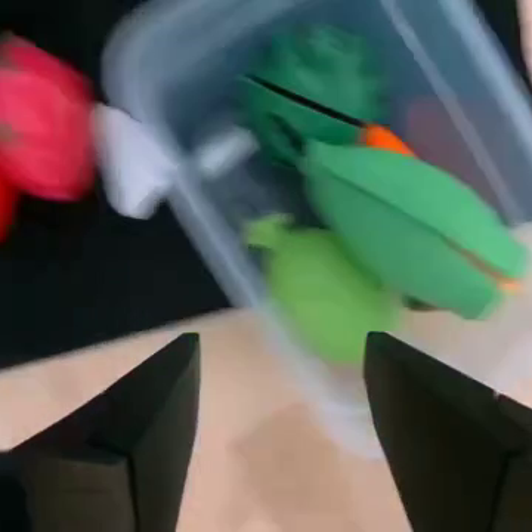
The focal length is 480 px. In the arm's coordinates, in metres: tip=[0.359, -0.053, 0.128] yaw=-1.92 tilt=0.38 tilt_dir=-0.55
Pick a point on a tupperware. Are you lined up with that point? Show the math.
Tupperware: pixel (515, 178)
Where the gripper would land: (243, 308)
Error right in the picture ≈ 0.105 m
Error up in the picture ≈ 0.057 m
Picture right, in the arm's axes = (cos(yaw), sin(yaw)) = (cos(-1.92), sin(-1.92)) = (-0.342, -0.940)
Picture up, in the arm's axes = (-sin(yaw), cos(yaw)) = (0.940, -0.342)
Move = error right * picture right + error up * picture up = 0.105 * (-0.342, -0.940) + 0.057 * (0.940, -0.342) = (0.018, -0.118) m
New position = tip + move = (0.359, -0.053) + (0.018, -0.118) = (0.377, -0.171) m
Length of the move = sqrt(0.018^2 + (-0.118)^2) = 0.119 m
Lined up (within 0.02 m)? 0.119 >= 0.02, so no
